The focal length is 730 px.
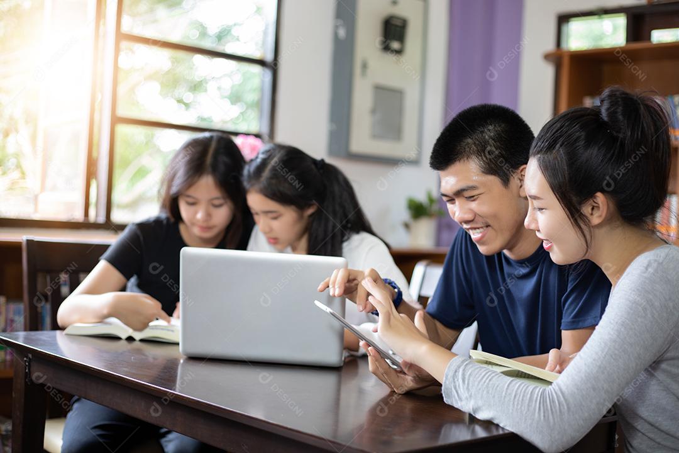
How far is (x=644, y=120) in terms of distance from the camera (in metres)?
1.14

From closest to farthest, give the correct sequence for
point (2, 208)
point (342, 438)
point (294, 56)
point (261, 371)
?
point (342, 438) < point (261, 371) < point (2, 208) < point (294, 56)

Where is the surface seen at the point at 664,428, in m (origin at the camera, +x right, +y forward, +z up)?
(0.50, 1.11, -0.31)

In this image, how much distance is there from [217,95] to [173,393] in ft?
9.15

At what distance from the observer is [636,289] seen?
1021 mm

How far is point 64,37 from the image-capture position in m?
3.18

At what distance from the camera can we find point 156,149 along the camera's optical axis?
11.5 feet

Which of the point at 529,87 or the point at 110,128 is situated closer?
the point at 110,128

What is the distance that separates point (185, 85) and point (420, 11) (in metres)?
1.51

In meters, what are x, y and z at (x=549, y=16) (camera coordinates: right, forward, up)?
(1.26, 4.37, 1.26)

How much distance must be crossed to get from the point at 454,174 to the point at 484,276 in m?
0.26

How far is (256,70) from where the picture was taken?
381 cm

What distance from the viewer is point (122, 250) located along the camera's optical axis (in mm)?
2033

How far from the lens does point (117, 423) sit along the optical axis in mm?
1614

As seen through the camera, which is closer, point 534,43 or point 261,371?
point 261,371

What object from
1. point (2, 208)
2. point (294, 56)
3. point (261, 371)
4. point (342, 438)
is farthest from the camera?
point (294, 56)

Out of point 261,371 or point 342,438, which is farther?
point 261,371

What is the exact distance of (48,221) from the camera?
3.08m

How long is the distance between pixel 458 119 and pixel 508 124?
0.35 feet

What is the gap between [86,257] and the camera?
6.74 ft

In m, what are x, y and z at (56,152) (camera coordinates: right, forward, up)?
(-1.25, 3.21, 0.33)

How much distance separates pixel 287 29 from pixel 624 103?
287cm

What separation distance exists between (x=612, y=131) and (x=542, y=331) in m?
0.49
